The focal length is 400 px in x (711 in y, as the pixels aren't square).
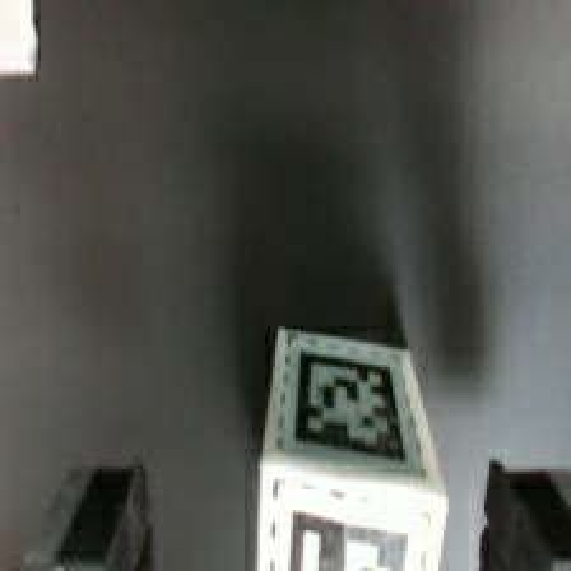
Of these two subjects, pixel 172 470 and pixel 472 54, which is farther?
pixel 172 470

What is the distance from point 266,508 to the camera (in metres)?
0.068

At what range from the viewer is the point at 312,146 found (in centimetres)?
8.6

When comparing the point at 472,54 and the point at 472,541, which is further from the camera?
the point at 472,541

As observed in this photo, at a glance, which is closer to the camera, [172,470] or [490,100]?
[490,100]

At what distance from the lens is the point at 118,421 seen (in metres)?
0.104

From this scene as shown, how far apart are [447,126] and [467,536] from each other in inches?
2.33

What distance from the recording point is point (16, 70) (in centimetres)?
8.8

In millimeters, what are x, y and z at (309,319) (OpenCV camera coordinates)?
(5, 5, 94)

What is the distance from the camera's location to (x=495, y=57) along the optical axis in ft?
0.264

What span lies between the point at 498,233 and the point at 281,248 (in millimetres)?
47

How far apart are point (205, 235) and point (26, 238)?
0.043 m

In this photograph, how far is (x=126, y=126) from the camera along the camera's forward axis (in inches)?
3.49

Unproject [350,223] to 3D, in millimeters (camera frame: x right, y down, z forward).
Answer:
(13, -7, 89)

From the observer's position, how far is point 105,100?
88 mm

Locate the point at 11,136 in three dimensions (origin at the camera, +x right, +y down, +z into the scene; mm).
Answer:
(-63, -18, 91)

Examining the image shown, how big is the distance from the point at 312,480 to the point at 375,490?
10 mm

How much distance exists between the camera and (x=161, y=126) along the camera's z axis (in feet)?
0.289

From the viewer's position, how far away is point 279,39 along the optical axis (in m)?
0.083

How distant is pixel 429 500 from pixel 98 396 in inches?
3.18

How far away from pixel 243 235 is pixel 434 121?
4.3 cm
